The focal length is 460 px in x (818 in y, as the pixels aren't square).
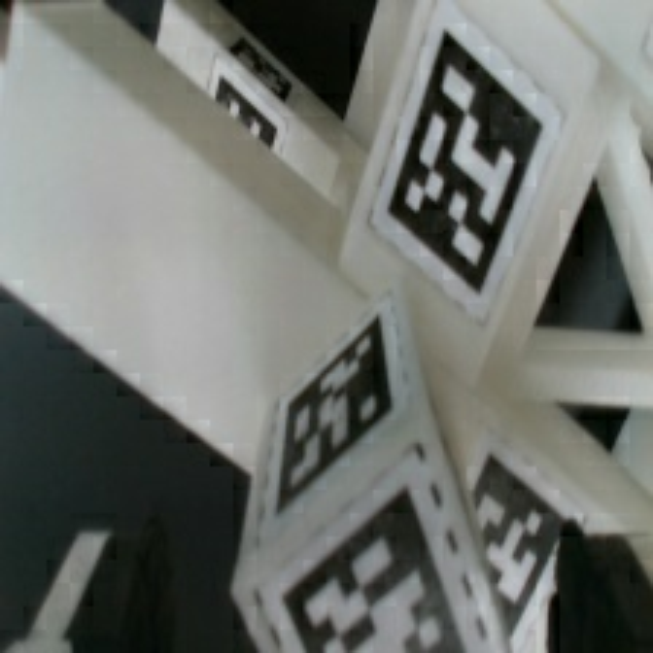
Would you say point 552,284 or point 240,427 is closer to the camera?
point 240,427

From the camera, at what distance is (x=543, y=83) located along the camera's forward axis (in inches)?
3.09

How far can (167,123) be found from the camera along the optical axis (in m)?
0.081

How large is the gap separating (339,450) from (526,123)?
0.151 ft

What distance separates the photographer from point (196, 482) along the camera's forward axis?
211mm

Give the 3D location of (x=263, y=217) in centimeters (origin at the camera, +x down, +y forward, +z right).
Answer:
(-1.1, 8.3, -1.2)

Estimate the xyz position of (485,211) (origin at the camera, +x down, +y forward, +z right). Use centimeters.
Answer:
(-1.1, 8.2, 2.8)

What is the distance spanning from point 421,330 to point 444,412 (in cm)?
1.1

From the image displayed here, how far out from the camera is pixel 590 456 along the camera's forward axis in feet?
0.349

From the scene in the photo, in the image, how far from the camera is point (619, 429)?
0.653 feet

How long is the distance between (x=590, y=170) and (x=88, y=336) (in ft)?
0.318

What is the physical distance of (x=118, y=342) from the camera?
8.8 centimetres

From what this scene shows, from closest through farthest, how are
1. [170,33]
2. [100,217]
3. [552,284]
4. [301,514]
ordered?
[301,514] < [100,217] < [170,33] < [552,284]

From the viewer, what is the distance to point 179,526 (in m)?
0.216

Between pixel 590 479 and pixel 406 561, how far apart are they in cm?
5.9

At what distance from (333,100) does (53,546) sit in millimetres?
178

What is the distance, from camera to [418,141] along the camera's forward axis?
0.262 ft

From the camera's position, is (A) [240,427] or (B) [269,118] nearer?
(A) [240,427]

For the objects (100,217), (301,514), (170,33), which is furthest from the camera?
(170,33)

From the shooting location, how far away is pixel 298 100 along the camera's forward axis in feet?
0.528

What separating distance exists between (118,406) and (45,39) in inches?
5.62

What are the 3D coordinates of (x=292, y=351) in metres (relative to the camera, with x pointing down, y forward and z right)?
(0.003, 0.087, -0.007)
